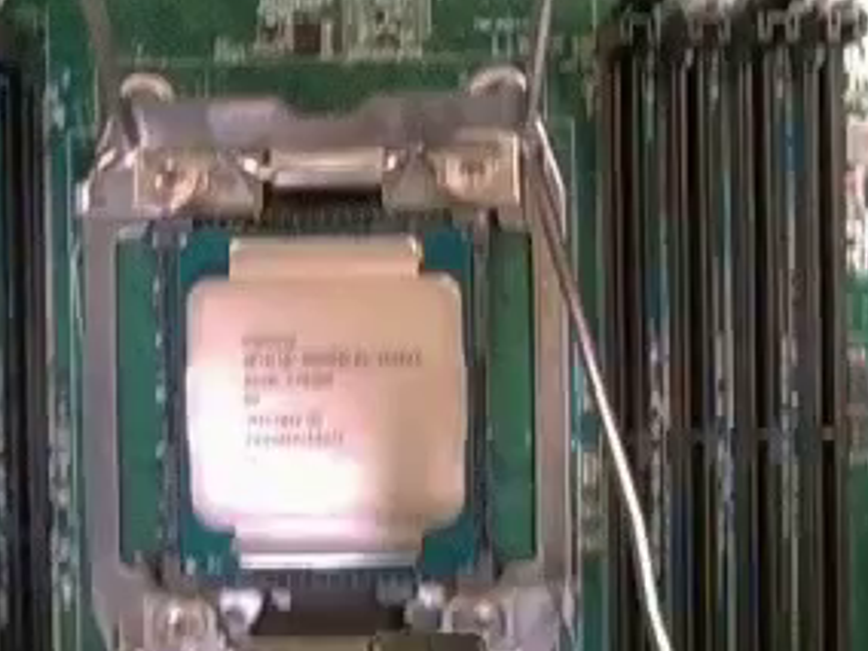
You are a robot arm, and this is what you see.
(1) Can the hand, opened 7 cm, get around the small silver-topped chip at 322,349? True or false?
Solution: True.
